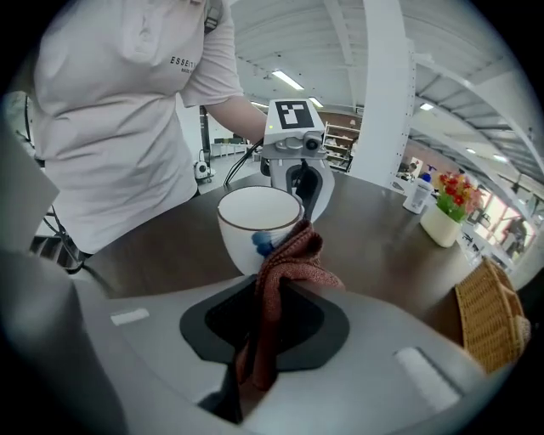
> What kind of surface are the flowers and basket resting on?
They are on a dark brown tabletop.
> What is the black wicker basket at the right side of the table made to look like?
The basket isn't black; it is a tan, woven wicker-style basket.
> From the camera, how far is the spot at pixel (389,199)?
37.6 centimetres
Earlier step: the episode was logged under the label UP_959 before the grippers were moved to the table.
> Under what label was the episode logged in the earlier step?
UP_959
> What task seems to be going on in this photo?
Wiping a cup with a cloth
